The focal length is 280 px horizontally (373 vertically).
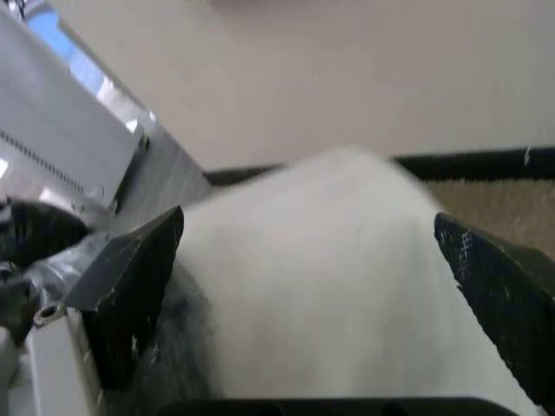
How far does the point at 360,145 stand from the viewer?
551mm
